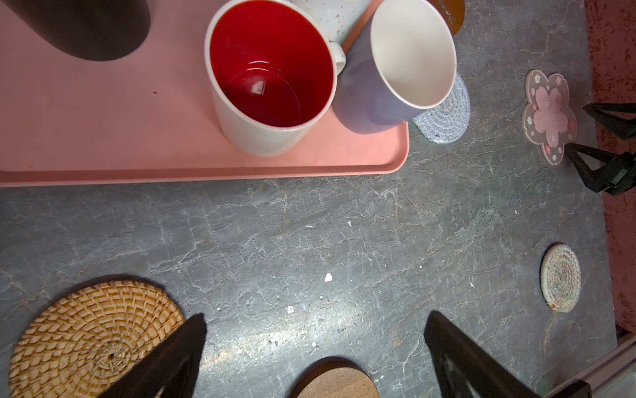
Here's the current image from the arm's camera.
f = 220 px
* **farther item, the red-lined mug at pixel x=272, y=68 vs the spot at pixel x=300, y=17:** The red-lined mug at pixel x=272, y=68.
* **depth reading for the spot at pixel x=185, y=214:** 7.8 inches.
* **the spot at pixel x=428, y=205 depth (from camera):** 11.5 inches.
